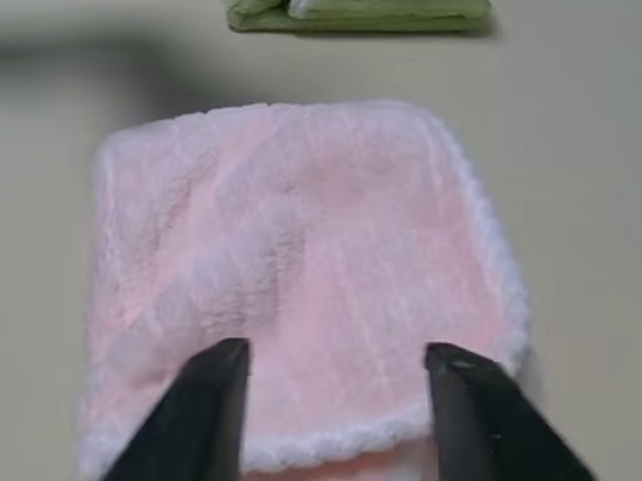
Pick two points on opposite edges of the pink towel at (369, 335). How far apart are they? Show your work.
True size ≈ 13.9 cm
Endpoints: (89, 321), (525, 344)
Size in the image = √((525 - 89)² + (344 - 321)²) = 437 px
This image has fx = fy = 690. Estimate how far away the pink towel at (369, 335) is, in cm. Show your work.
Depth = focal length × true size / size in the image = 690 × 13.9 / 437 = 21.9 cm
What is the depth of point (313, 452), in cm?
18.9
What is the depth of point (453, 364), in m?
0.114
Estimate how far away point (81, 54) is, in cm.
40.0
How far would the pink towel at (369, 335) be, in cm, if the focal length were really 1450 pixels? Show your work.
Depth = focal length × true size / size in the image = 1450 × 13.9 / 437 = 46.1 cm
